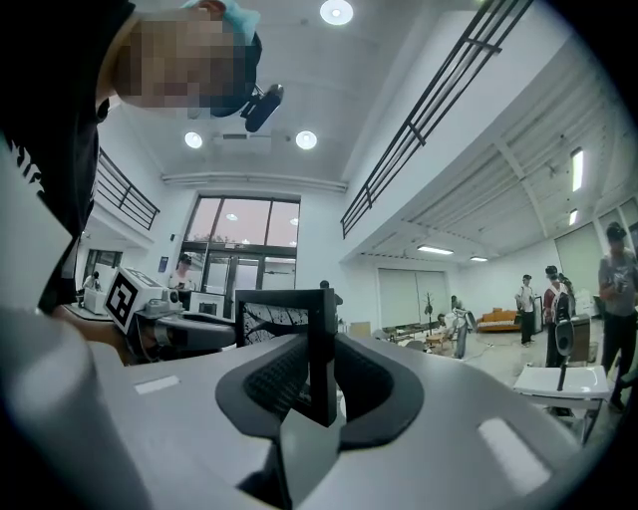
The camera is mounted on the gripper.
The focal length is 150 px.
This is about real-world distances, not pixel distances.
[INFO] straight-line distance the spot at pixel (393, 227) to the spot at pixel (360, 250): 1.01 meters
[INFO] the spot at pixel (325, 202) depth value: 4.49 meters
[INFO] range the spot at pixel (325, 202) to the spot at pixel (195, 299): 4.24 meters
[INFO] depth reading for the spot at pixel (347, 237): 3.55 meters
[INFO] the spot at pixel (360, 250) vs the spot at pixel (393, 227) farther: the spot at pixel (360, 250)
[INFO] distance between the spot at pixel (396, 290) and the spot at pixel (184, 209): 6.89 meters
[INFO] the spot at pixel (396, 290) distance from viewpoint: 4.39 meters
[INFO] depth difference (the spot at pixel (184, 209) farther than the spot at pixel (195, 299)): 2.47 meters
